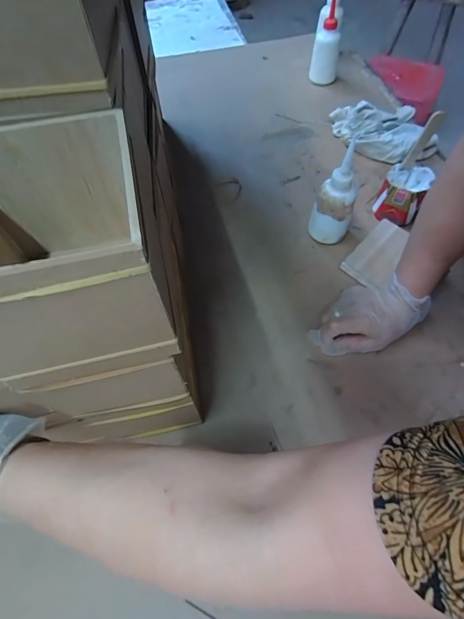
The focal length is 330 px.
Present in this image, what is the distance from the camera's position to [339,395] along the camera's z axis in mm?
428

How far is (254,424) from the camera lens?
41.3cm

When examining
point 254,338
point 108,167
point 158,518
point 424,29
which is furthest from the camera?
point 424,29

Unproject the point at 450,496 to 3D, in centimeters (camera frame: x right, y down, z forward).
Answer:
(8.5, 7.3, 13.0)

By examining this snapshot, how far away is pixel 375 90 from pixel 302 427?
0.82 metres

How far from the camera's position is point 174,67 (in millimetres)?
847

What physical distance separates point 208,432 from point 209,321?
165 mm

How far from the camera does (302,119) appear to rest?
2.412ft

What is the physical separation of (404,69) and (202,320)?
4.312 ft

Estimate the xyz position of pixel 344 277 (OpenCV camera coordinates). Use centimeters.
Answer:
(17.7, -5.0, 52.4)

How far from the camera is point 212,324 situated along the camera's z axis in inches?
19.78

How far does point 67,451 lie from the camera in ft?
0.75

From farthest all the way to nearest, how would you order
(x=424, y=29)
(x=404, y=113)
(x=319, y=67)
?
(x=424, y=29) → (x=319, y=67) → (x=404, y=113)

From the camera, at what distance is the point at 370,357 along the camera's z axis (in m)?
0.45

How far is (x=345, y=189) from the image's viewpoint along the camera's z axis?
477mm

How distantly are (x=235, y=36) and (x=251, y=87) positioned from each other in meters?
0.48

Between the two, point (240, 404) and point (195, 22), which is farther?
point (195, 22)

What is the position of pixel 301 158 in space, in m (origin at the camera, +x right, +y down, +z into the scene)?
(0.140, -0.306, 0.672)

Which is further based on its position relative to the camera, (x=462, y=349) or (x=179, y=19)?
(x=179, y=19)

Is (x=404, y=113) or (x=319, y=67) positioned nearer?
(x=404, y=113)

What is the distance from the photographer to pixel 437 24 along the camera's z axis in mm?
1503

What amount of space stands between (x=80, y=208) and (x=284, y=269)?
0.36m

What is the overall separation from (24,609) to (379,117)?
2.971 ft
